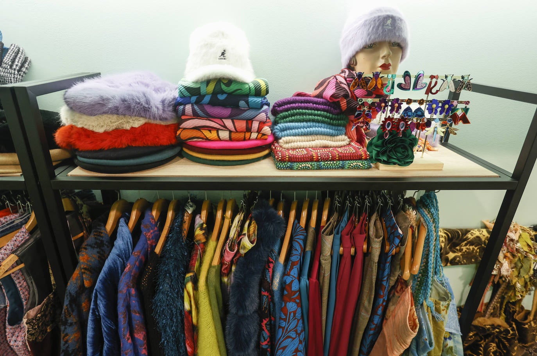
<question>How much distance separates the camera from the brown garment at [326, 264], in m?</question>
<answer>1.10 m</answer>
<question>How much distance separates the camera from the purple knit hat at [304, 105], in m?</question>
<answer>1.10 m</answer>
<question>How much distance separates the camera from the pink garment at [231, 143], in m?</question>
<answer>1.04 m</answer>
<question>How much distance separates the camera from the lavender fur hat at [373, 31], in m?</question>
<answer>1.09 m</answer>
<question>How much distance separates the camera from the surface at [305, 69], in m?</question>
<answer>1.31 m</answer>
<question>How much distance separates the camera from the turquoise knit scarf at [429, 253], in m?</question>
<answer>1.14 m</answer>
